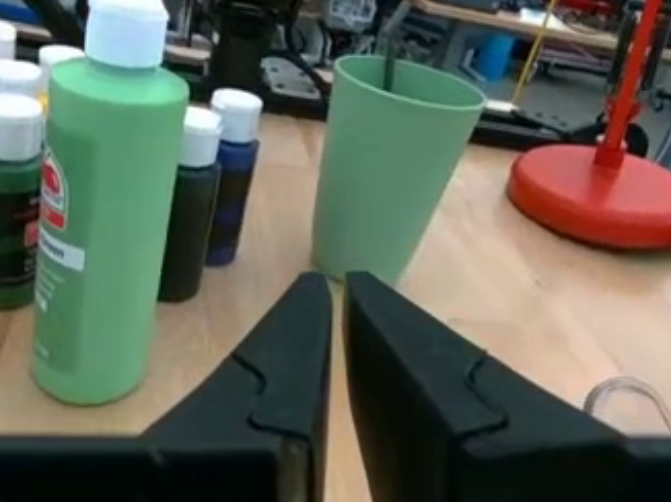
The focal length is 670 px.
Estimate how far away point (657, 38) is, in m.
0.50
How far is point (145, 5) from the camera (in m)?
0.22
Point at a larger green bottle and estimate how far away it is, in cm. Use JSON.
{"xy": [116, 95], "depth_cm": 22.0}
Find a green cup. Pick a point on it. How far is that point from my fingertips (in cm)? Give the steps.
Where the fingertips would meet: pixel (332, 299), depth ≈ 10.9 cm
Green cup: pixel (396, 130), depth ≈ 34.0 cm
Ahead = object depth - fingertip depth = 34.0 - 10.9 = 23.1 cm
Right of the fingertips ≈ 5.5 cm
Down from the fingertips ≈ -4.7 cm
Straight-line distance = sqrt(ahead^2 + right^2 + down^2) = sqrt(23.1^2 + 5.5^2 + (-4.7)^2) = 24.2 cm
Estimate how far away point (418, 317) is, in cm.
8.6
